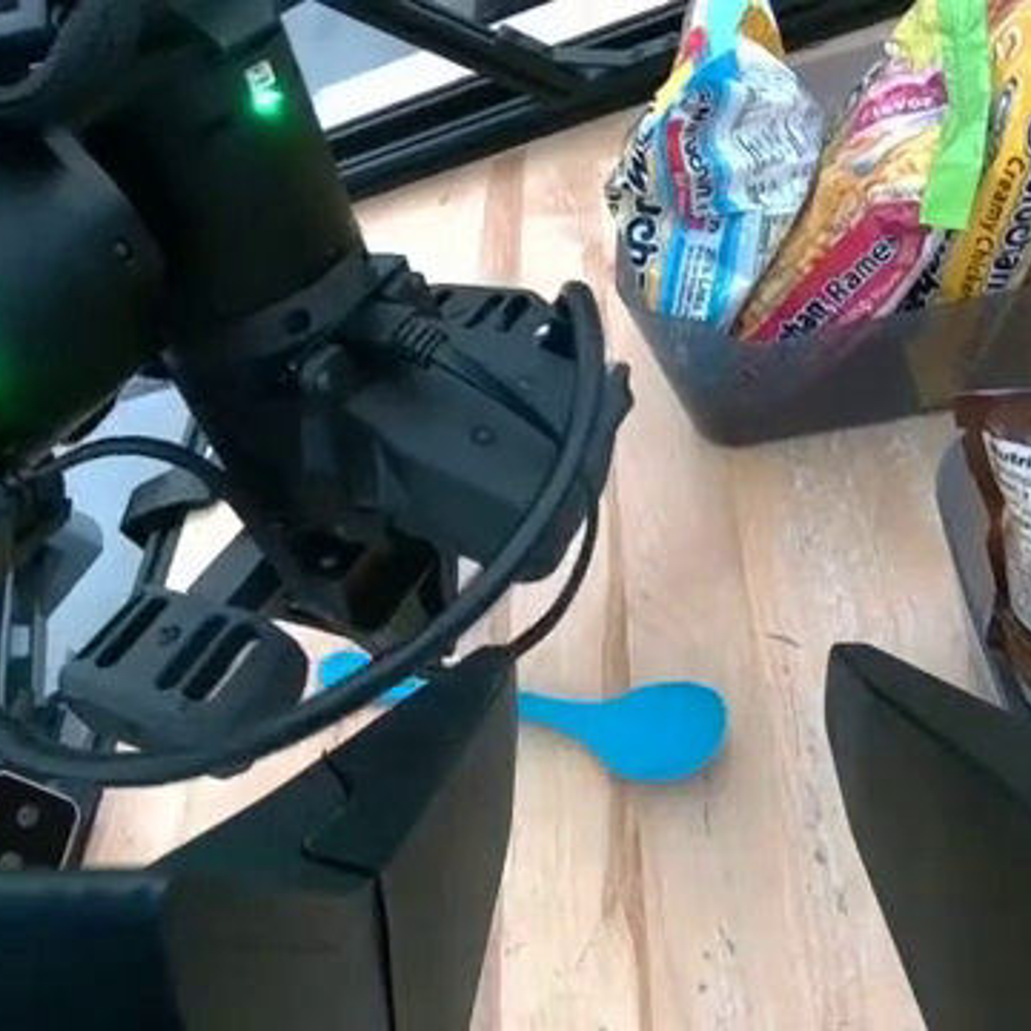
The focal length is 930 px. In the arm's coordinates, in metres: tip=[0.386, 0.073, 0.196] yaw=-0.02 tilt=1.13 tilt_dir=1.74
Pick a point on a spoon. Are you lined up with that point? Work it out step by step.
Spoon: pixel (620, 725)
Where the gripper would land if lowered vertically: below the picture
Offset right in the picture ≈ -0.067 m
Offset up in the picture ≈ 0.104 m
Picture right, in the arm's axes = (cos(yaw), sin(yaw)) = (cos(-0.02), sin(-0.02)) = (1.000, -0.020)
Picture up, in the arm's axes = (-sin(yaw), cos(yaw)) = (0.020, 1.000)
Move = offset right × picture right + offset up × picture up = -0.067 × (1.000, -0.020) + 0.104 × (0.020, 1.000) = (-0.065, 0.105) m
Goal = tip + move = (0.386, 0.073) + (-0.065, 0.105) = (0.321, 0.178) m
Distance to move = √((-0.065)² + 0.105²) = 0.123 m
Lined up (within 0.02 m)? 0.123 ≥ 0.02, so no
